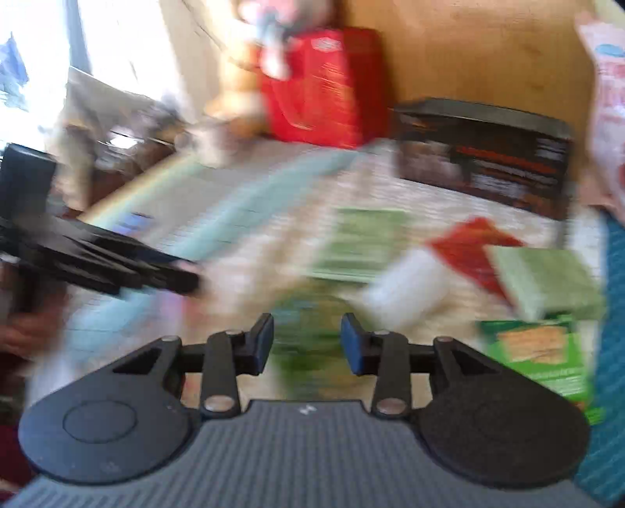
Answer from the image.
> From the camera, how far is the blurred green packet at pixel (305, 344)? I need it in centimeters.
16.8 centimeters
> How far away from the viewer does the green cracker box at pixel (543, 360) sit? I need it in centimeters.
10.2 centimeters
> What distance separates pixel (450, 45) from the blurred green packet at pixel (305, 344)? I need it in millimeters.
432 millimeters
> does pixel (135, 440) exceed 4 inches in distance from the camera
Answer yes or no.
no
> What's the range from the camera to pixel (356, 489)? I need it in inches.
1.3 inches
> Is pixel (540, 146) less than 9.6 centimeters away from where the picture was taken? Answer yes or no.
no
